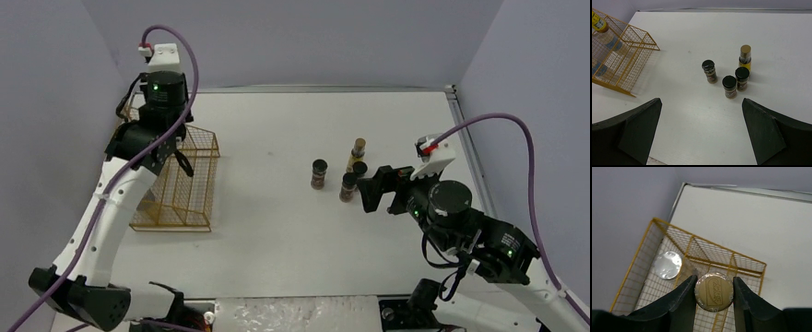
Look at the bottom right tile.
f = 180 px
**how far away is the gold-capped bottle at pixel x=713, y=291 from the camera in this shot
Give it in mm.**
About 115 millimeters.

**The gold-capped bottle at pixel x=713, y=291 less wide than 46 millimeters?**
Yes.

